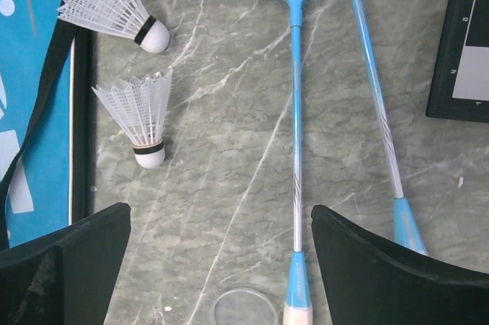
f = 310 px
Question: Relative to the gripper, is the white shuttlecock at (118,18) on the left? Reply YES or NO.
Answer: YES

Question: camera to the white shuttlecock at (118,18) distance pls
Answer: 257 mm

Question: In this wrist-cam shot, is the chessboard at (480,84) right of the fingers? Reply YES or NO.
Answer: YES

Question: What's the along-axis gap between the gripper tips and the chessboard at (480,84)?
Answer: 109 mm

